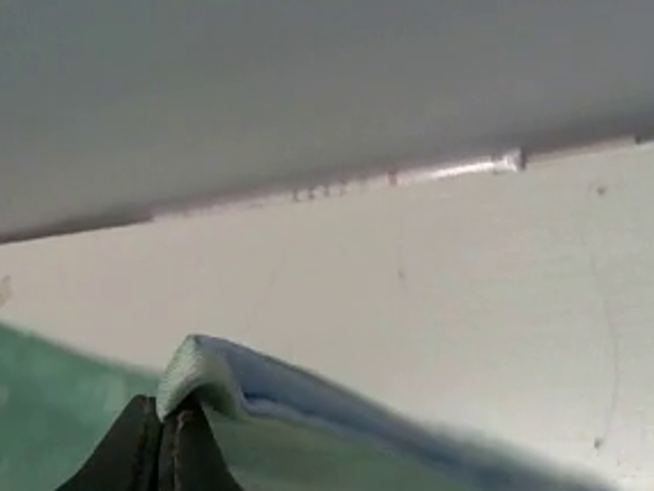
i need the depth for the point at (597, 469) 51.5cm
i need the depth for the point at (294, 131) 61.2cm
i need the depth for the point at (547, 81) 54.8cm
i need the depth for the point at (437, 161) 63.8cm
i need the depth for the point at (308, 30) 51.1cm
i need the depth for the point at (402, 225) 63.0cm
